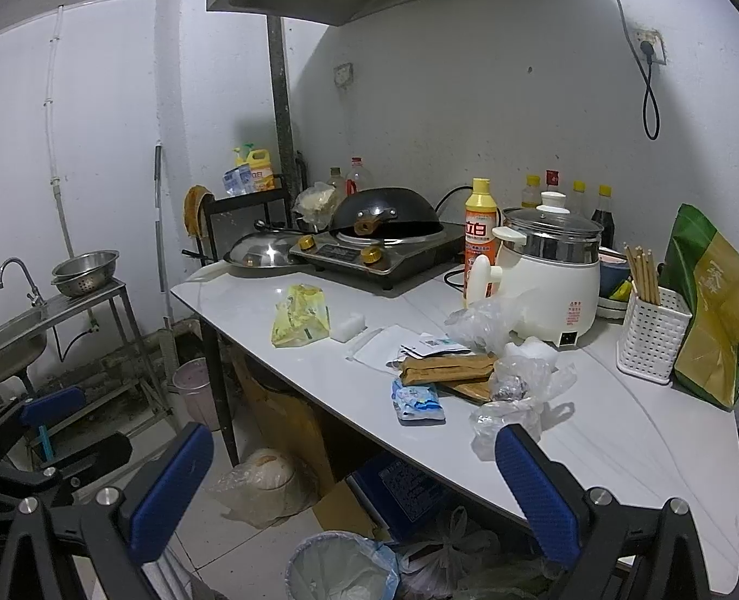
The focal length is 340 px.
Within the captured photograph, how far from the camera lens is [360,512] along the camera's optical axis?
1.841 feet

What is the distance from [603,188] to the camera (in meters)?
0.581

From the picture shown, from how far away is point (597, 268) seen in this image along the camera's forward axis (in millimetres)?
415

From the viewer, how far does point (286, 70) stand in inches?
46.93

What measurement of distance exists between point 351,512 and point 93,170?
1.740 m

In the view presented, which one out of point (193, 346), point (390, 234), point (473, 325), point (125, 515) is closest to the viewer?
point (125, 515)

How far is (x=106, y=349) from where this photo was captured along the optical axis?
1304 mm

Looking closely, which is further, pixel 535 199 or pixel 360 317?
pixel 535 199

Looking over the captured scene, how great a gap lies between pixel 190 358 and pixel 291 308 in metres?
1.437

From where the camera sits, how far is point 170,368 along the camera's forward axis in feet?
4.873

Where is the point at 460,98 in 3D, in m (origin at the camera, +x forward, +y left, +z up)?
(0.792, -0.261, 0.573)

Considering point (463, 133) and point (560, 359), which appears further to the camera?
point (463, 133)

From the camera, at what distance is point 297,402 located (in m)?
0.757

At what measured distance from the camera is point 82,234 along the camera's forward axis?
3.683 ft

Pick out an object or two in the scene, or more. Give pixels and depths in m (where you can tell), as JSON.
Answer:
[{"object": "green bag", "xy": [717, 311]}, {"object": "brown packet", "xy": [448, 370], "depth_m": 0.385}, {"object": "white cooker", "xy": [551, 279], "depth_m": 0.415}, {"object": "lined bin", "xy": [342, 574], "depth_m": 0.623}]

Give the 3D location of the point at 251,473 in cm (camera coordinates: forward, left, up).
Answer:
(82.3, 33.8, -49.9)

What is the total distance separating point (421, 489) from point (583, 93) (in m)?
0.975

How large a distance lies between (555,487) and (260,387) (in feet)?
2.952
